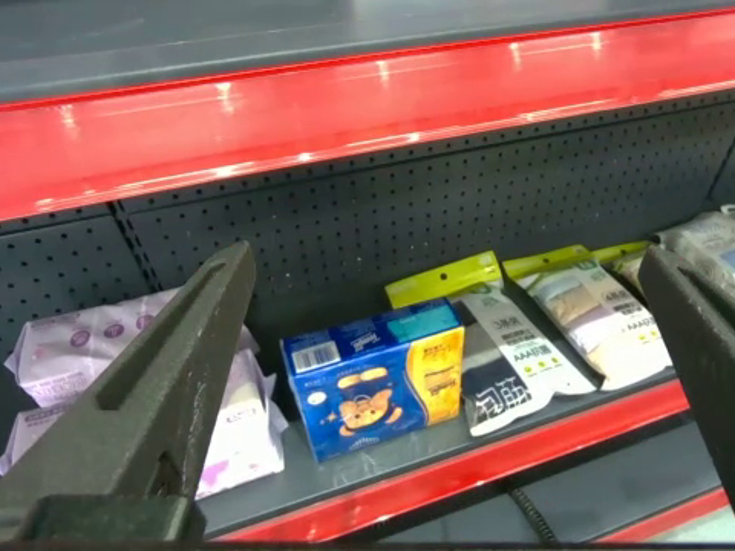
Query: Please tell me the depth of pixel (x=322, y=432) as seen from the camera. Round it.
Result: roughly 49 cm
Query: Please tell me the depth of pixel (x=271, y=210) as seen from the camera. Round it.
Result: roughly 60 cm
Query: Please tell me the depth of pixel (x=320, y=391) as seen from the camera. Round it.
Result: roughly 45 cm
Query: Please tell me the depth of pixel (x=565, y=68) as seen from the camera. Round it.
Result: roughly 24 cm
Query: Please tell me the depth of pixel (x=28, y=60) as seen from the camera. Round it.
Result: roughly 22 cm
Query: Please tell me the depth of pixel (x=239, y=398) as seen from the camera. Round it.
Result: roughly 48 cm
